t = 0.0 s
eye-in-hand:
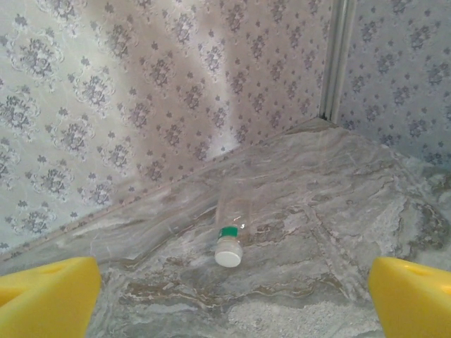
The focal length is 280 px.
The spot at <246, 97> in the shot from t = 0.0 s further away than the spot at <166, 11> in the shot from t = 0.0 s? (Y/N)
Y

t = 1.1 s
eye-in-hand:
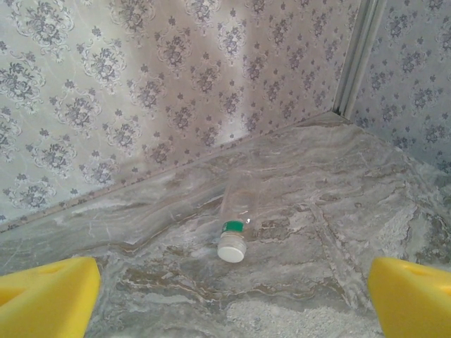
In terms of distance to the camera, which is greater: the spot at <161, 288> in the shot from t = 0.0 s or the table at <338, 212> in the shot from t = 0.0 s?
the table at <338, 212> in the shot from t = 0.0 s

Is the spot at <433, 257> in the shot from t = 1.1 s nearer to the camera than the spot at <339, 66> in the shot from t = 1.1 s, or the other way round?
the spot at <433, 257> in the shot from t = 1.1 s

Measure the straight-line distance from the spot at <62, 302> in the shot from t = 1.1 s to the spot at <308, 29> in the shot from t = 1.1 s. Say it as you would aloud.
sixty-six centimetres

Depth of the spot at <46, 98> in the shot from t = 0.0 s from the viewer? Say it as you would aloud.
forty-two centimetres

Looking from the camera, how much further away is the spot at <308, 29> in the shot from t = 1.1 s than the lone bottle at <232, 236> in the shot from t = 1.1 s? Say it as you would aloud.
twenty centimetres

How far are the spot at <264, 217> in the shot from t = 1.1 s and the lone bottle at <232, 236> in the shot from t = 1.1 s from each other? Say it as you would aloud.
ten centimetres

